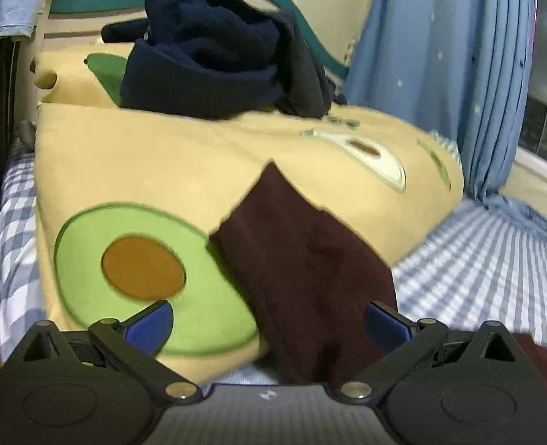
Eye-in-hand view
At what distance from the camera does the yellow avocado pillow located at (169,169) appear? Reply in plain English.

Maybe 19.3cm.

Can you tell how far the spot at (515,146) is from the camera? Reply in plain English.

About 90.3cm from the camera.

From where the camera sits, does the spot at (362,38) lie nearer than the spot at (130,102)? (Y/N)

N.

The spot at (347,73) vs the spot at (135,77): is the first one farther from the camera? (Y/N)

Y.

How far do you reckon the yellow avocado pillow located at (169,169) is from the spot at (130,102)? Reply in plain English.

Just about 17.4cm.

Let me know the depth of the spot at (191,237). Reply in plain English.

That's 17.0cm.

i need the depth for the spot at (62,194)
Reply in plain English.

Close to 15.4cm.

